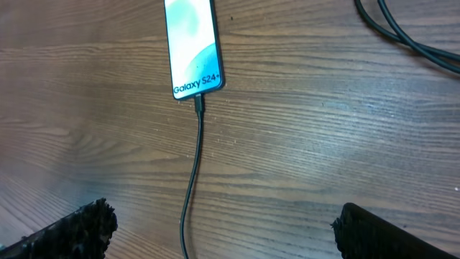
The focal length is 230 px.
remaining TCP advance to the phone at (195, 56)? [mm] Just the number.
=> 237
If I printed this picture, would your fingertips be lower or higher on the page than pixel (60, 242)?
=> higher
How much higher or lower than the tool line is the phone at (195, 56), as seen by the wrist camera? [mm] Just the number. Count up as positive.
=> 31
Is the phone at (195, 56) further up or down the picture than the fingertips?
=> up
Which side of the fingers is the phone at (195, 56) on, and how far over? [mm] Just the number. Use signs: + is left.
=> 43
